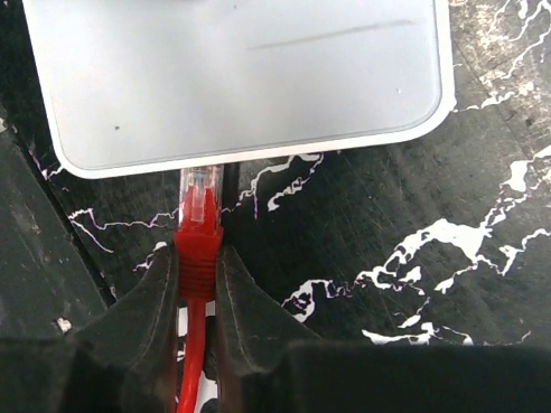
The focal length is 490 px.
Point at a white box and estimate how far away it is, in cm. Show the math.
Location: (233, 44)
Edges: (34, 57), (449, 25)
Size in the image = √((449 - 34)² + (57 - 25)²) = 416 px
Actual size ≈ 10.1 cm
Depth = focal length × actual size / size in the image = 490 × 10.1 / 416 = 11.9 cm
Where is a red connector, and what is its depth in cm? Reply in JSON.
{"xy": [201, 238], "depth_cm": 13.5}
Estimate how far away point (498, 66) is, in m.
0.118
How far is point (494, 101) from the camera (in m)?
0.120
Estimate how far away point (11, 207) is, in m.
0.180
